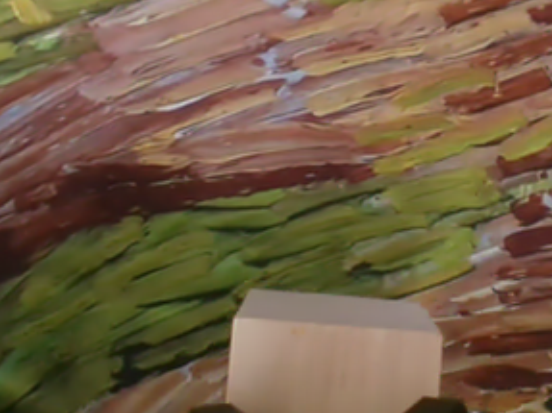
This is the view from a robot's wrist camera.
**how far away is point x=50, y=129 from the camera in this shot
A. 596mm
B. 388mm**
B

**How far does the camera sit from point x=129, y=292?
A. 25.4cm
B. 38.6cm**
B

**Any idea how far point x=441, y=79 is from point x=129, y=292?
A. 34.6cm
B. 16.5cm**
B

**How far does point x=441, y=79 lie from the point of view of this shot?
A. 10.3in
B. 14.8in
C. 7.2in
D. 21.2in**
B

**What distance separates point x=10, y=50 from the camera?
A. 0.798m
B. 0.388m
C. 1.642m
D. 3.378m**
B

